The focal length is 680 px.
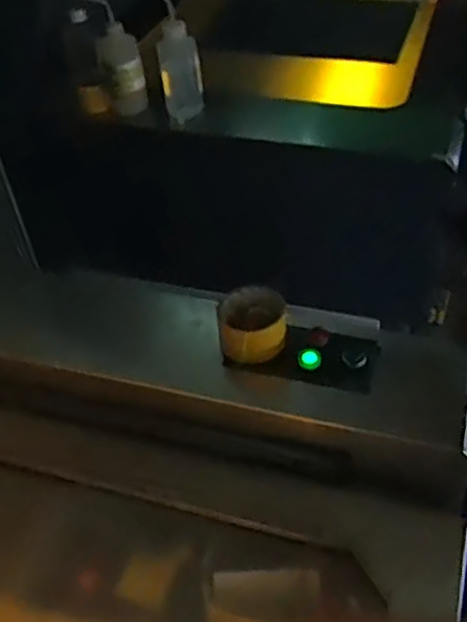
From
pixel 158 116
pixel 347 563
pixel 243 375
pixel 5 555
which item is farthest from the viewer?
pixel 158 116

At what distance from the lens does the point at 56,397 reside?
892 mm

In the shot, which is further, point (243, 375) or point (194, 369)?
point (194, 369)

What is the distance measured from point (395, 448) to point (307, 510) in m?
0.15

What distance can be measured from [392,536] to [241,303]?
1.052ft

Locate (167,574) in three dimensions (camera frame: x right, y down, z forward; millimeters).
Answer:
(-91, 363, 926)

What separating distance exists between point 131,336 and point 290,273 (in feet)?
1.46

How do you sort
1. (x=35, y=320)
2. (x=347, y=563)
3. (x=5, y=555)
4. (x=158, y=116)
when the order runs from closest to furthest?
(x=347, y=563), (x=5, y=555), (x=158, y=116), (x=35, y=320)

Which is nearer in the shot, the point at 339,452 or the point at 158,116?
the point at 339,452

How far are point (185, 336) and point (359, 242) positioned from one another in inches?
21.09

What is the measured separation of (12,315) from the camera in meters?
1.61

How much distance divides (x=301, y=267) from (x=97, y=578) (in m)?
0.83

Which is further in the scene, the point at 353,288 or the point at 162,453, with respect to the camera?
the point at 353,288

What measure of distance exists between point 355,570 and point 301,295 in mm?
905

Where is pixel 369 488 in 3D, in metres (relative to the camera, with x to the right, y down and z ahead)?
(0.156, 0.204, 0.767)

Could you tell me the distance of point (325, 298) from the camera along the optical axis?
153.0 cm

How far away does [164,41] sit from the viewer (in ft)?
3.81

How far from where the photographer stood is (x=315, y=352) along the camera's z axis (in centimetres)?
78.3

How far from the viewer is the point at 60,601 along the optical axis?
36.43 inches

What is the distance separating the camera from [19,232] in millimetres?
1513

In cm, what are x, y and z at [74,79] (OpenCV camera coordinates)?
(-32.1, -46.9, 138.6)

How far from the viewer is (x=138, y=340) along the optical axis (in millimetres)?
1711

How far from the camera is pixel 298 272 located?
1530 mm
